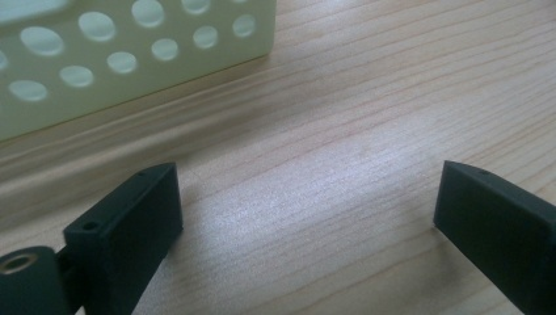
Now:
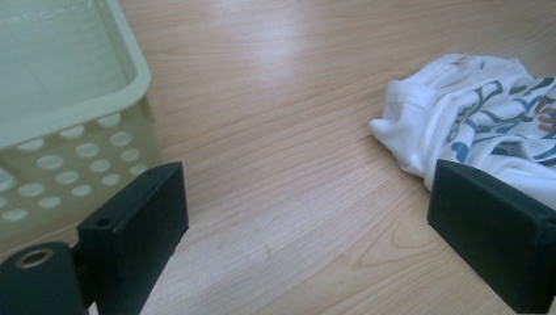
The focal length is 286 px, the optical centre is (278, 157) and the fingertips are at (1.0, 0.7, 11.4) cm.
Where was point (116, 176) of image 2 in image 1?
[212, 31]
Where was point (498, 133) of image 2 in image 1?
out of view
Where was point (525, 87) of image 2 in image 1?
out of view
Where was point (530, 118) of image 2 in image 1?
out of view
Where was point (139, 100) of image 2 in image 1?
out of view
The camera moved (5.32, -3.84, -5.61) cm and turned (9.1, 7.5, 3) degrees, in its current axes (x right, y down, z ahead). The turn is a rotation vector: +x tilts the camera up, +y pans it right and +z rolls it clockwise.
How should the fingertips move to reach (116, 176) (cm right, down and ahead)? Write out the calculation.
Same point in image 1: (212, 31)
Lens distortion: small
Without the rotation = (212, 31) rotated by (-9.1, -7.5, -3) degrees = (171, 83)
Parallax in y = 83 − 176 = -93 px
Pixels from centre = 83 − 157 = -74 px
Depth = (focal length × move down − pixels from centre × move ahead) ÷ parallax = (286 × (-3.84) − (-74) × (-5.61)) ÷ (-93) = (-1098.24 − 415.14) ÷ (-93) = -1513.38 ÷ (-93) = 16.3 cm
Right of the camera = (x − centre x) × depth ÷ focal length = (116 − 278) × 16.3 ÷ 286 = -9.2 cm
Down from the camera = (y − centre y) × depth ÷ focal length = (176 − 157) × 16.3 ÷ 286 = 1.1 cm
Offset = (right, down, depth) − fingertips = (-9.2, 1.1, 16.3) − (1.0, 0.7, 11.4) = (-10.2, 0.4, 4.9) cm
Between the fingers? no
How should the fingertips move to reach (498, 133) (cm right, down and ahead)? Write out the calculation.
Same point in image 1: out of view, so can't triangulate
Depth ≈ 19.5 cm
Right of the camera ≈ 15.2 cm
Down from the camera ≈ -1.7 cm
Offset = (right, down, depth) − fingertips = (15.2, -1.7, 19.5) − (1.0, 0.7, 11.4) = (14.2, -2.4, 8.1) cm
Between the fingers? no
